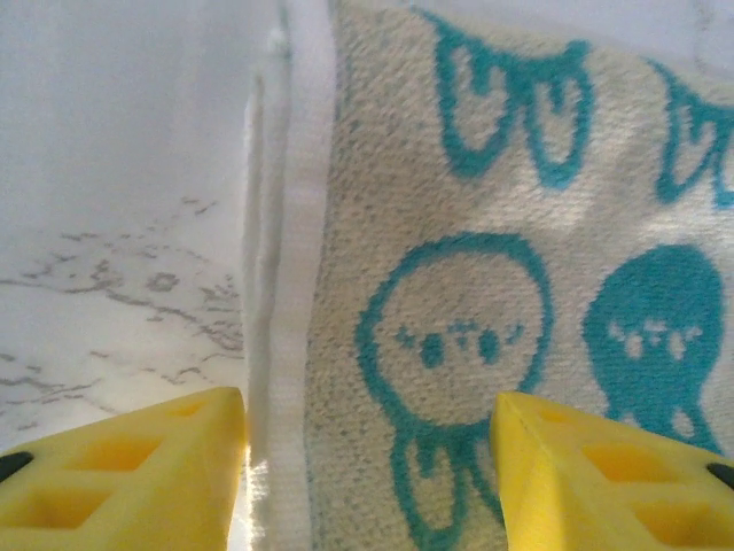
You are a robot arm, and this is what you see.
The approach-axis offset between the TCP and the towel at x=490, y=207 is 35 millimetres.
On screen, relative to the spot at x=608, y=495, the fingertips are higher.
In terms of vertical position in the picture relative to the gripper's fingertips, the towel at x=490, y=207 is further up.
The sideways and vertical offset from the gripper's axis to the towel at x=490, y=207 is 29 millimetres to the right and 33 millimetres up.
